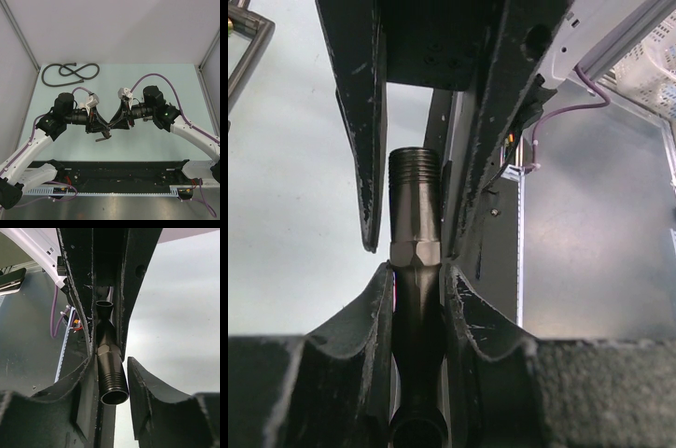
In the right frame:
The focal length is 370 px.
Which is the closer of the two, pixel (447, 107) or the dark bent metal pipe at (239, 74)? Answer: The dark bent metal pipe at (239, 74).
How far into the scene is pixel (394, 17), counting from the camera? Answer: Approx. 12.4 centimeters.
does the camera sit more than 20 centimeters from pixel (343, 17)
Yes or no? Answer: No.
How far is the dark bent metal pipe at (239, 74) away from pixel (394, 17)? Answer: Approx. 37.8 centimeters.
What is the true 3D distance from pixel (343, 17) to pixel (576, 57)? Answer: Approx. 37.9 centimeters.
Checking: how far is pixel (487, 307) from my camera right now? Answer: Approx. 9.7 centimeters.
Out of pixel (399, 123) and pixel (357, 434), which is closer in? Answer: Pixel (357, 434).
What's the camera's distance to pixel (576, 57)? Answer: Approx. 41.5 centimeters.
